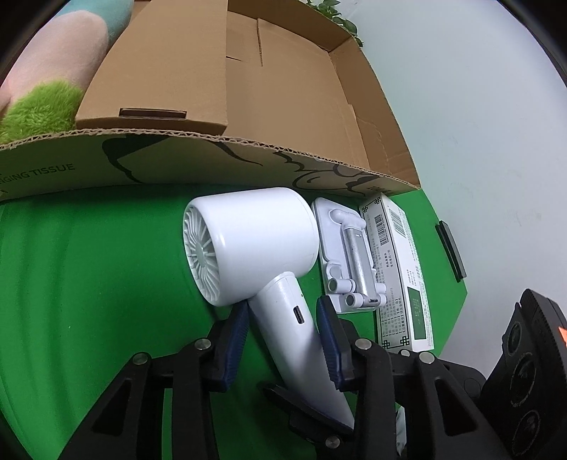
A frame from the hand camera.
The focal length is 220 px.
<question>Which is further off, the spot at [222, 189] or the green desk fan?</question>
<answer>No green desk fan in this image.</answer>
